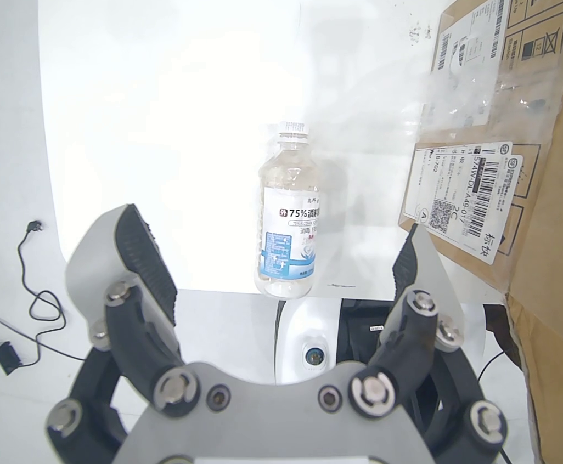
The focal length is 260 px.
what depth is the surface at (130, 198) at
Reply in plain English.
I'd say 30.3 cm.
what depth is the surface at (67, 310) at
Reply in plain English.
I'd say 104.2 cm.
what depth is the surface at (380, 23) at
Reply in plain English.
I'd say 25.2 cm.
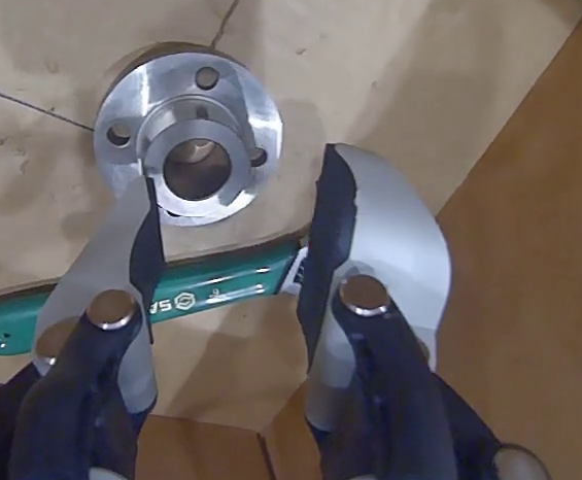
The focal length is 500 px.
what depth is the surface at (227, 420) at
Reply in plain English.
I'd say 23.6 cm.
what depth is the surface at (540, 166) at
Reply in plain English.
I'd say 16.9 cm.
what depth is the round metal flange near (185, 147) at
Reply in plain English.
I'd say 14.2 cm.
